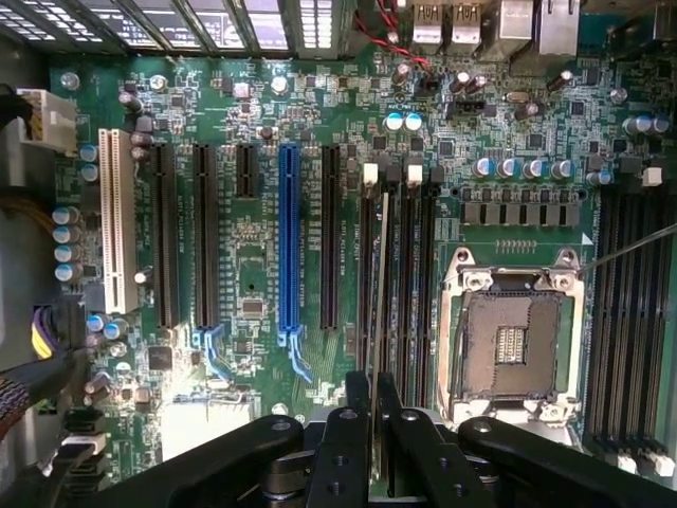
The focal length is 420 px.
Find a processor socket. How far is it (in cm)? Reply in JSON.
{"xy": [513, 343], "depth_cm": 21.9}
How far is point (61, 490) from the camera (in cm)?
19.1
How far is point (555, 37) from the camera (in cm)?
17.7
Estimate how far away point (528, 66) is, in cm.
19.6
